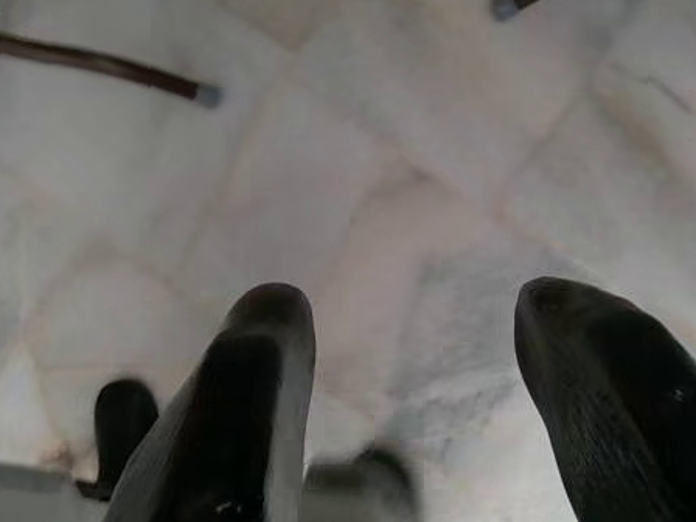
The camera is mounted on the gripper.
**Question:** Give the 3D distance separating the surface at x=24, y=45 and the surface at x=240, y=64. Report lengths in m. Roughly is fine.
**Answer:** 0.22 m.

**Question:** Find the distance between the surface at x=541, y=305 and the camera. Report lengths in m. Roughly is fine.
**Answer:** 0.09 m.

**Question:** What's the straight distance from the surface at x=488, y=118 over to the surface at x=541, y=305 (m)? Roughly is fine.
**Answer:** 0.61 m.

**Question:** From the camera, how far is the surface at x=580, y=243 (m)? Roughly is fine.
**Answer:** 0.64 m.

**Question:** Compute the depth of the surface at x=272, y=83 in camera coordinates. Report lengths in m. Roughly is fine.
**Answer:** 0.71 m.

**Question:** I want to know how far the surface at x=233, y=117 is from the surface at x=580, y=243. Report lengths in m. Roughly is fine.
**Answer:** 0.40 m.

